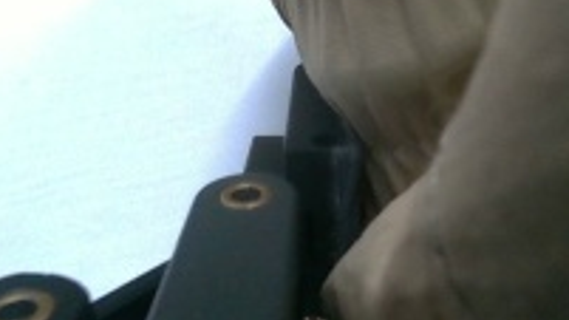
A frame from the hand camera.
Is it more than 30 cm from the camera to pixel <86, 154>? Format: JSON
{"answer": false}
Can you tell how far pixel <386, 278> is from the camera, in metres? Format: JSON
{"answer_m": 0.070}
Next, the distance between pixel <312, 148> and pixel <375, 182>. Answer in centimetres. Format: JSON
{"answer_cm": 1.3}
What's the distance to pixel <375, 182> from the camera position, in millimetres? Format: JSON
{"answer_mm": 100}
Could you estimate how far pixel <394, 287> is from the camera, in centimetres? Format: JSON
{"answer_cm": 6.9}
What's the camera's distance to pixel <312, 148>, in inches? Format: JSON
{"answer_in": 3.7}
